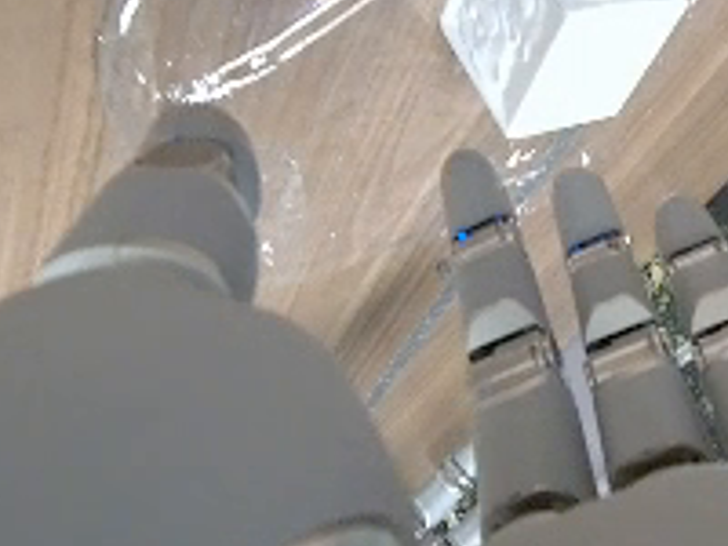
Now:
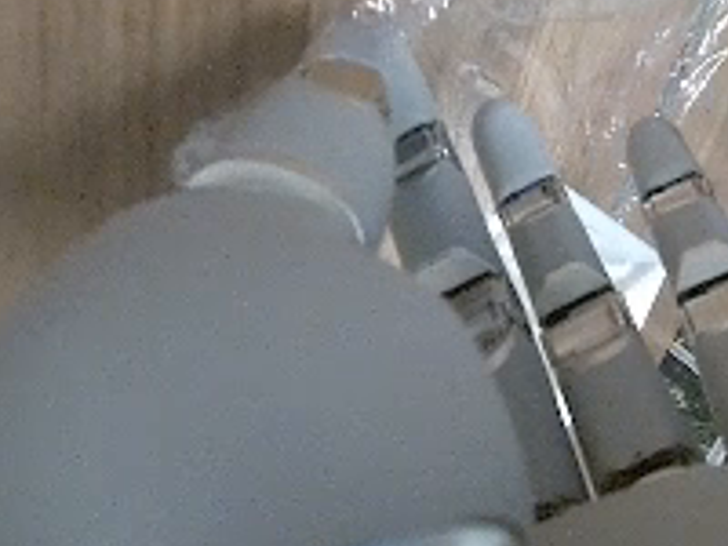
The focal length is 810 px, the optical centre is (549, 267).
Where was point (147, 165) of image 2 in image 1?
out of view
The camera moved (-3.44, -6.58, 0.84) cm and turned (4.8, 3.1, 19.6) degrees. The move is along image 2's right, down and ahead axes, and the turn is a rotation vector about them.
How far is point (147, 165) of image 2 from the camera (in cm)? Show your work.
Same point in image 1: out of view, so can't triangulate
Depth ≈ 14.3 cm
